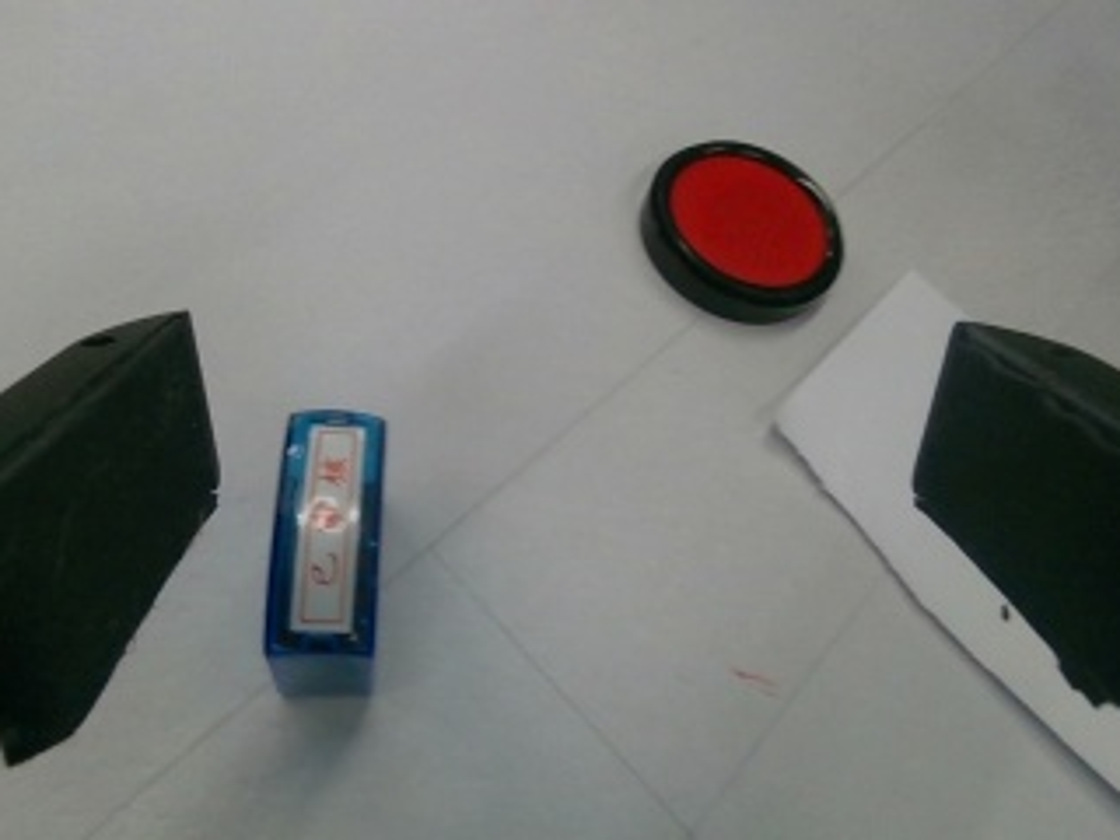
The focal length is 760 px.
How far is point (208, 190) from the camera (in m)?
0.230
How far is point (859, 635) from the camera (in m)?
0.206
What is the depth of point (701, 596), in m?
0.203
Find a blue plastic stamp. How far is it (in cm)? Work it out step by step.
Pixel: (327, 530)
Edges: (271, 549), (375, 557)
Apparent size = √((375 − 271)² + (557 − 549)²) = 104 px
Actual size ≈ 1.8 cm
Distance = focal length × actual size / apparent size = 760 × 1.8 / 104 = 13.2 cm
